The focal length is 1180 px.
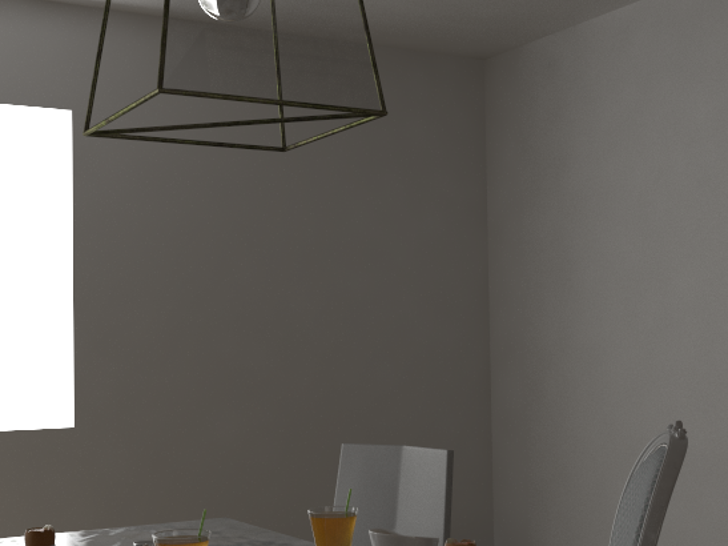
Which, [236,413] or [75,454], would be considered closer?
[75,454]

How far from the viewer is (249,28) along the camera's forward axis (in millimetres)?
1448

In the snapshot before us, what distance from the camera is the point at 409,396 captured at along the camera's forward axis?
543 centimetres

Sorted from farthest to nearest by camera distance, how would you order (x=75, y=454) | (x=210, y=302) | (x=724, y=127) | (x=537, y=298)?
(x=537, y=298) > (x=210, y=302) > (x=75, y=454) > (x=724, y=127)

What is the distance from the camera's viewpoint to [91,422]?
4.71 meters

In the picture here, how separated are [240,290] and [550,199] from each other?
4.73 ft

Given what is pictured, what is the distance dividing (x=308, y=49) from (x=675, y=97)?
11.2ft

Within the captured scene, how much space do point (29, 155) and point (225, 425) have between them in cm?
142

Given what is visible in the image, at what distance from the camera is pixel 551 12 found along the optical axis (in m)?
4.97

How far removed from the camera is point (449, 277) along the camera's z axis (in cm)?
558

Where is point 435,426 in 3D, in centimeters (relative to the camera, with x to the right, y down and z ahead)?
(34, 72, 549)

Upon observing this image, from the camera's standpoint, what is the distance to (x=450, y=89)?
5656 millimetres

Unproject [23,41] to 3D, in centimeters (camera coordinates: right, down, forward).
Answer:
(-133, -90, 468)

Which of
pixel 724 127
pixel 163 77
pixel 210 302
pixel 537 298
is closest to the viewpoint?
pixel 163 77

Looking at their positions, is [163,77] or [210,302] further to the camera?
[210,302]

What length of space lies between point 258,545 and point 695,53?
9.75ft

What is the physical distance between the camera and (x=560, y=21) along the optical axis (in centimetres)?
511

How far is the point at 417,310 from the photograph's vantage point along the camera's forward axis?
548 cm

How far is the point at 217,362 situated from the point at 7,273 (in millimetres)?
954

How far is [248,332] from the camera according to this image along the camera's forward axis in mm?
5060

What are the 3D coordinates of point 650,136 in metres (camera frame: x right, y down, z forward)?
(1.15, -0.55, 4.73)

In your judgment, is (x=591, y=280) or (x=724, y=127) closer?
(x=724, y=127)

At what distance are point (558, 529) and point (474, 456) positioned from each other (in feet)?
1.92
